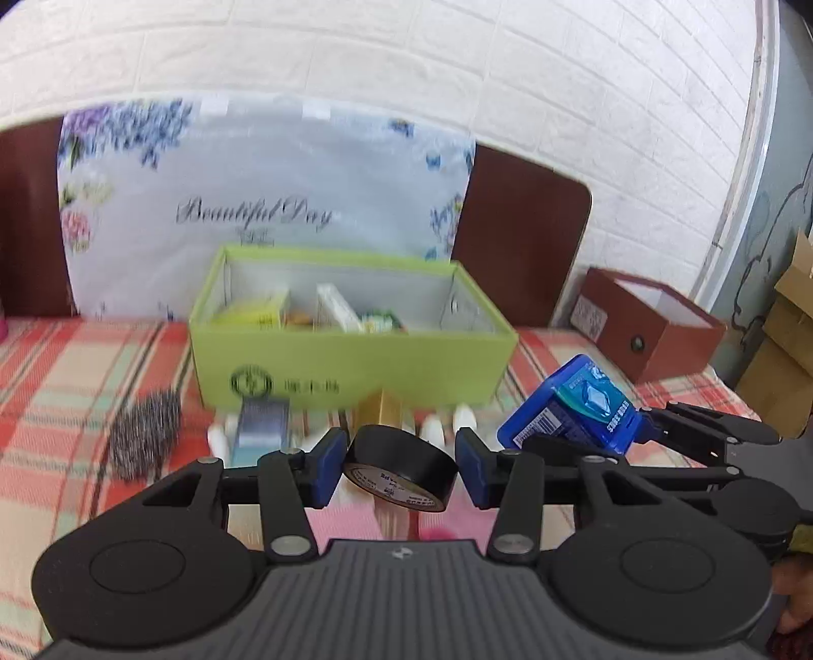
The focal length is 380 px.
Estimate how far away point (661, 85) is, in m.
0.406
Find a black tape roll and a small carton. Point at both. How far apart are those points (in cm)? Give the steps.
Black tape roll: pixel (399, 466), depth ≈ 12.9 cm
Small carton: pixel (260, 416), depth ≈ 26.7 cm
Difference in the image plane ≈ 10.5 cm
Depth difference = 26.7 - 12.9 = 13.8 cm
Total distance = sqrt(difference in the image plane^2 + depth difference^2) = sqrt(10.5^2 + 13.8^2) = 17.3 cm
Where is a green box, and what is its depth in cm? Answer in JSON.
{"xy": [350, 351], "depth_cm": 29.2}
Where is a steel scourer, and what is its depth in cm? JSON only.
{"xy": [145, 430], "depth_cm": 22.0}
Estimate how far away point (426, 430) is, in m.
0.319
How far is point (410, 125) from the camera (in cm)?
36.4
